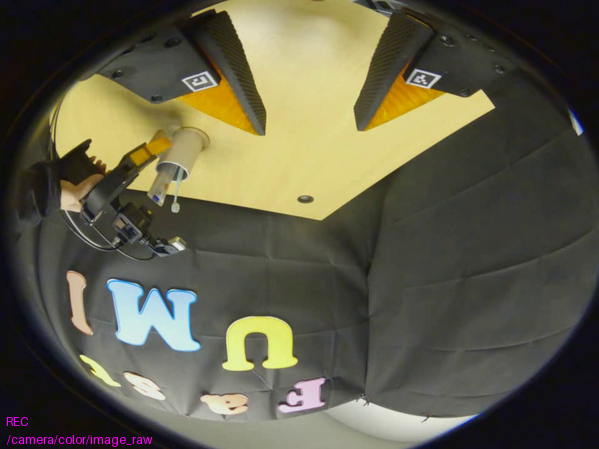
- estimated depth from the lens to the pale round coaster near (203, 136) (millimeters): 414
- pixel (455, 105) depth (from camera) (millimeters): 253
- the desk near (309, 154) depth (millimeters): 506
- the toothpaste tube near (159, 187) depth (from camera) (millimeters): 341
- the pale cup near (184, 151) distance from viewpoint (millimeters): 371
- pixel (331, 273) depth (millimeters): 1017
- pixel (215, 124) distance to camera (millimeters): 384
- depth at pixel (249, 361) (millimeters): 700
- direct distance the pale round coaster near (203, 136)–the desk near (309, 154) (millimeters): 289
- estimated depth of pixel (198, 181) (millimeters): 623
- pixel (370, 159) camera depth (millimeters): 507
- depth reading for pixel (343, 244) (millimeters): 1104
